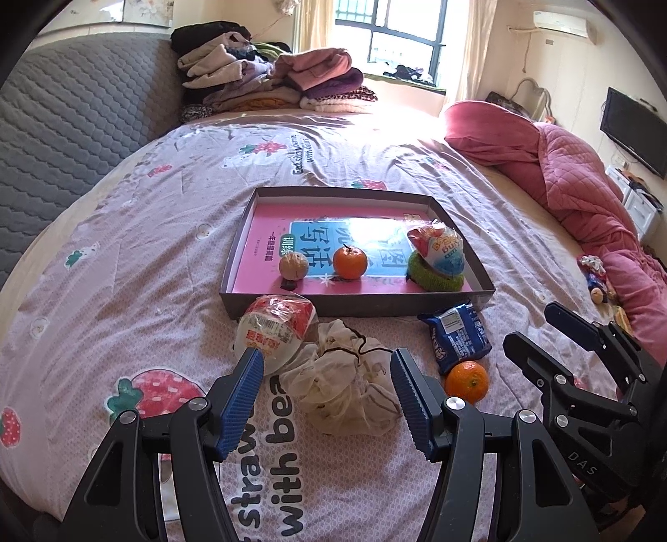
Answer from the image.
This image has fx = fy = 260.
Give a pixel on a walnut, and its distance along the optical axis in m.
(293, 265), 0.267 meters
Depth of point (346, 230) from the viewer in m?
0.358 meters
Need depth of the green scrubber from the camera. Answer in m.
0.274 meters
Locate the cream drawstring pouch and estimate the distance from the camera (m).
(346, 388), 0.167 meters
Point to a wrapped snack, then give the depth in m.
(440, 248), 0.265 meters
